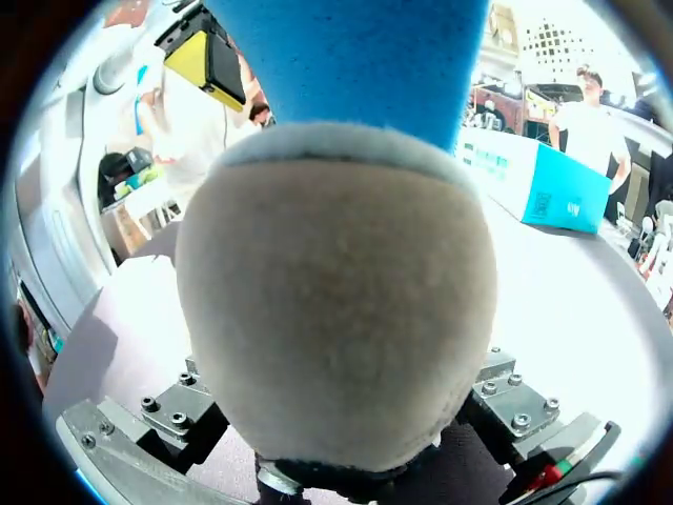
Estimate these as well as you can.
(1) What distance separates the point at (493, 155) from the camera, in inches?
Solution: Estimated at 13.5 inches.
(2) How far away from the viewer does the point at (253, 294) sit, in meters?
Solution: It's about 0.035 meters away.
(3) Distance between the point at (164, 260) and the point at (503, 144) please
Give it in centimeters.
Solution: They're about 57.7 centimeters apart.
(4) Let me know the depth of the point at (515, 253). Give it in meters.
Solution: It's roughly 0.215 meters from the lens.
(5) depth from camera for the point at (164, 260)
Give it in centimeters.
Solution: 21.4 centimeters from the camera.
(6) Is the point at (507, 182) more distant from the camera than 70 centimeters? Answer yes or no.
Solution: No.
